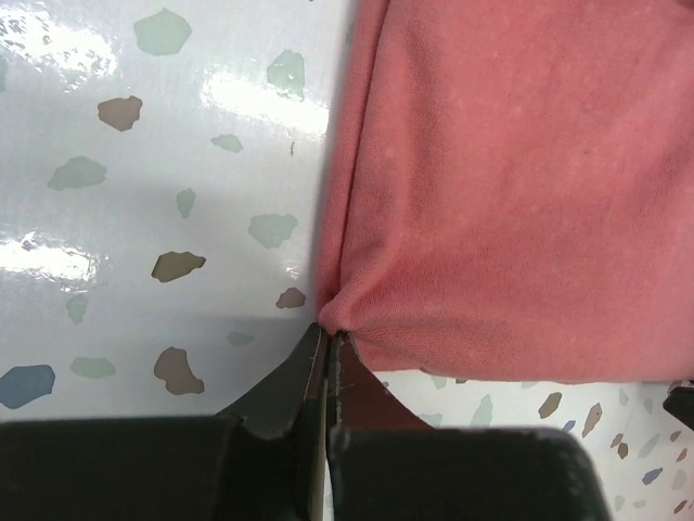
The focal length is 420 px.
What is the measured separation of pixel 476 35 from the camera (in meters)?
0.137

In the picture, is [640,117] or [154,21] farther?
[640,117]

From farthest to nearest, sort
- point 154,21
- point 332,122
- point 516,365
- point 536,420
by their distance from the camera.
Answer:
point 536,420 > point 516,365 > point 332,122 > point 154,21

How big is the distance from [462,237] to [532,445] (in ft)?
0.420

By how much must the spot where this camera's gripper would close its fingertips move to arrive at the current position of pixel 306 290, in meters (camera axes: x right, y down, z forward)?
(-0.008, -0.015, -0.003)

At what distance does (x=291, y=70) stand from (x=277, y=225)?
47 mm

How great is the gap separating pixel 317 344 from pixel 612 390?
0.196 m

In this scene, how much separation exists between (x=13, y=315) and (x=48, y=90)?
0.060 m

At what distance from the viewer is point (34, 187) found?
0.108m

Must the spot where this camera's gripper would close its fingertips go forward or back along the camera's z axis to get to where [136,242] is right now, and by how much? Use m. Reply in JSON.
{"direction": "back", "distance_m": 0.027}

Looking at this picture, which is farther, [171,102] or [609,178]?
[609,178]

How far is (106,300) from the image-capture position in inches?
4.79

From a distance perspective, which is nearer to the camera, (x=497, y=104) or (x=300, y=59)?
(x=300, y=59)

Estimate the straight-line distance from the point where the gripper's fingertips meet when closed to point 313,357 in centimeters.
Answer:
4.0

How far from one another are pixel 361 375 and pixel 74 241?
0.284 ft

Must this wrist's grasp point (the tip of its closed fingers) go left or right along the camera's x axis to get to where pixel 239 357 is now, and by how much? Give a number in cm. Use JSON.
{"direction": "left", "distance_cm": 3.1}

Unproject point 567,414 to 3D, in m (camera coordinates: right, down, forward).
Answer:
(0.113, 0.079, 0.222)

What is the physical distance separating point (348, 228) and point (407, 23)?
6.6 centimetres

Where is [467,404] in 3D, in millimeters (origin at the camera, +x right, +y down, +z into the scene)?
(52, 63, 191)

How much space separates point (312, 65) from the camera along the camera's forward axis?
0.417ft

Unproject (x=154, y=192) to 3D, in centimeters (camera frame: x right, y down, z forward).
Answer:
(-5.7, -2.0, 11.9)

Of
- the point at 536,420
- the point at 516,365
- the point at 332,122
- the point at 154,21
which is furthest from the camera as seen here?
the point at 536,420

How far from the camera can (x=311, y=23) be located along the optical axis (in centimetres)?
12.4

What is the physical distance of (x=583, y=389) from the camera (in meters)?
0.222

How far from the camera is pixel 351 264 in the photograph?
0.142 metres

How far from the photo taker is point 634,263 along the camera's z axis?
0.595 ft

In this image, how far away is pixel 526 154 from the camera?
0.517 ft
